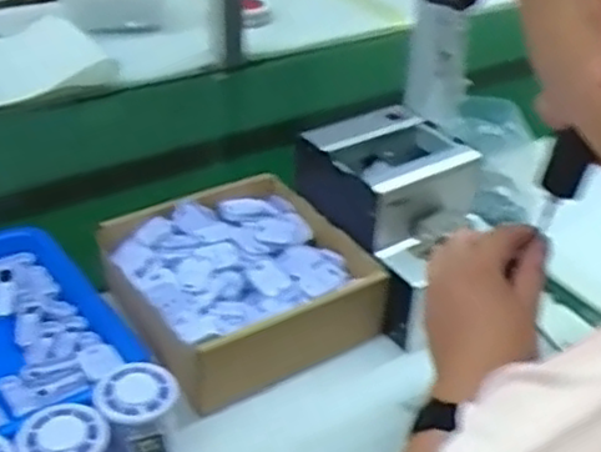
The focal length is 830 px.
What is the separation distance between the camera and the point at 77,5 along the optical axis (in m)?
1.351

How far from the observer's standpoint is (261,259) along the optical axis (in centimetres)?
78.8

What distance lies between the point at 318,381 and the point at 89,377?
188 mm

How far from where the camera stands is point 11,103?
1.162 meters

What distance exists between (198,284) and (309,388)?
13.7 cm

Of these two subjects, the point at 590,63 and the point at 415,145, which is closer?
the point at 590,63

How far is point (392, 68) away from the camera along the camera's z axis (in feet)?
4.288

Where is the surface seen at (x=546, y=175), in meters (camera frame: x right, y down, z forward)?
(0.177, -0.036, 0.583)

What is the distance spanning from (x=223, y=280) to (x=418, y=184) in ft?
0.641

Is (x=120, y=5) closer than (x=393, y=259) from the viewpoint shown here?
No

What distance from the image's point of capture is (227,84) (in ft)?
4.134

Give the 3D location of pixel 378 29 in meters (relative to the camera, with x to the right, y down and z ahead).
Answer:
(0.133, -0.335, 1.407)

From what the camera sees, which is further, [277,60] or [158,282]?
[277,60]

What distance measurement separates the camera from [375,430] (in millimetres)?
671

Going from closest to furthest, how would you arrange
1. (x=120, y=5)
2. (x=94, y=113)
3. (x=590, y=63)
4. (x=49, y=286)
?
(x=590, y=63), (x=49, y=286), (x=94, y=113), (x=120, y=5)

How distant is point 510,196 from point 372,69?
0.484 metres

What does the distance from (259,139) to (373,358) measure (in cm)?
43.9

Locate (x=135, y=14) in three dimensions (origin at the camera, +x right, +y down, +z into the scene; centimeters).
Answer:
(-25.9, -33.4, 133.5)

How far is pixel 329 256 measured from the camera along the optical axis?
775 millimetres

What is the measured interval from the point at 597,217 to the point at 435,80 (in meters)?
0.318

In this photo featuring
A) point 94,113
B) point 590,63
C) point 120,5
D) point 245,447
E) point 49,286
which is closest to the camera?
point 590,63

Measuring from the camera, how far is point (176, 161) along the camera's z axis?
3.404 feet

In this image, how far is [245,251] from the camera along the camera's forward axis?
78.9 cm
